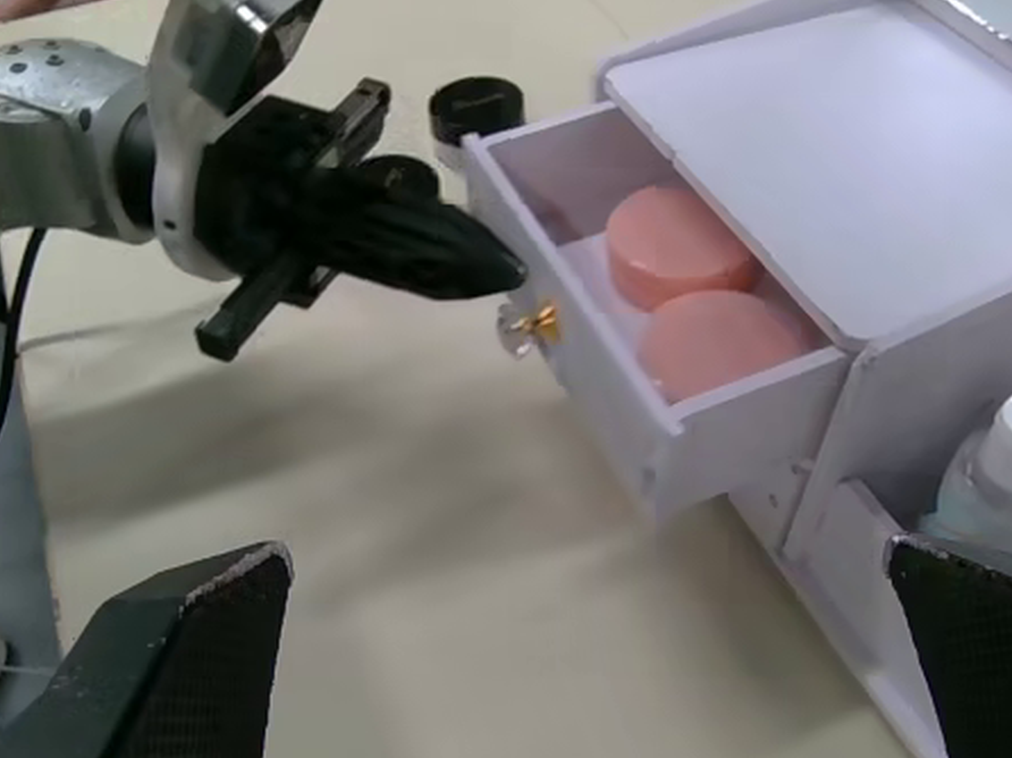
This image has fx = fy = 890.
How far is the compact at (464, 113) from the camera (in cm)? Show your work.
Physical size ≈ 5.2 cm
Opposite edges: (433, 127), (520, 89)
Size in the image = √((520 − 433)² + (127 − 89)²) = 95 px
Distance = focal length × physical size ÷ size in the image = 890 × 5.2 ÷ 95 = 48.7 cm
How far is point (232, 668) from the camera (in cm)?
8.1
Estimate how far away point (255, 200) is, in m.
0.297
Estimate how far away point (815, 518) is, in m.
0.295
